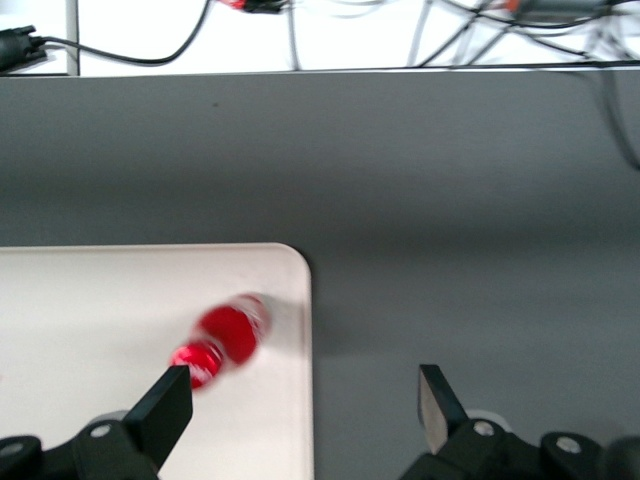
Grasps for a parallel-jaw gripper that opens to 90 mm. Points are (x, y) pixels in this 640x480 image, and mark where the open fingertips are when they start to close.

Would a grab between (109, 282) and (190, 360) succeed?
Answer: No

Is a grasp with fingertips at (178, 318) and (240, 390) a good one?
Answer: Yes

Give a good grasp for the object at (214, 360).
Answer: [[173, 311], [255, 388]]

